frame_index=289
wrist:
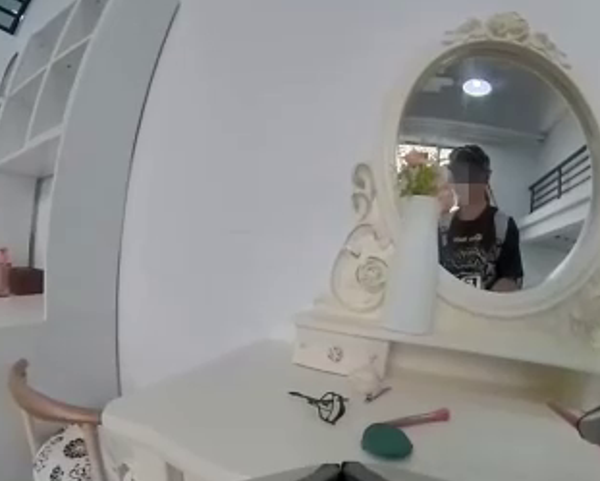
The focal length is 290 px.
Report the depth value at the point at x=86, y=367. Around 74 cm
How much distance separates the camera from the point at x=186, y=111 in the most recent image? Around 87 cm
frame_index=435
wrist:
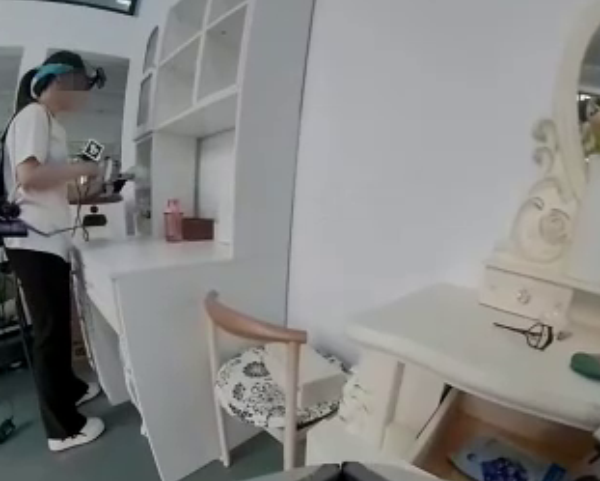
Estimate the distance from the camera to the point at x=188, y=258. Around 87 cm
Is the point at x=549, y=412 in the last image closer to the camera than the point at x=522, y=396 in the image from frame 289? Yes
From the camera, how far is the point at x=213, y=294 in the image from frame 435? Around 81 cm
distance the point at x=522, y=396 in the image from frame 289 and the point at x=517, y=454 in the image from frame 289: Around 24 cm
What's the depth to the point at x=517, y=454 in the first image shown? Around 21 cm
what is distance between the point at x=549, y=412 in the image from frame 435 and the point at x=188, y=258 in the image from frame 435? Around 90 cm
